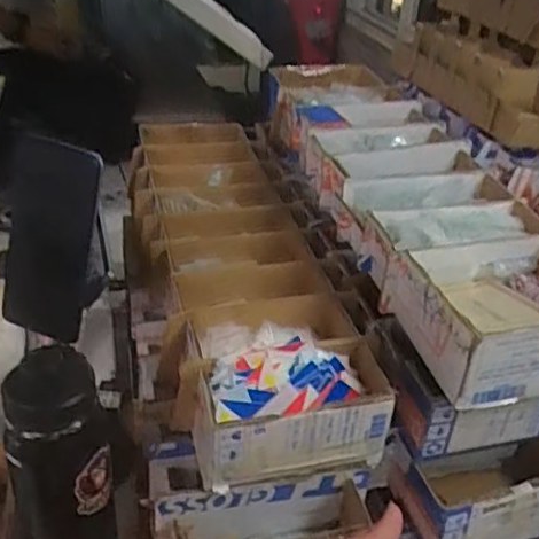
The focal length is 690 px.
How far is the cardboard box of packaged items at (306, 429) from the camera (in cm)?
58.0
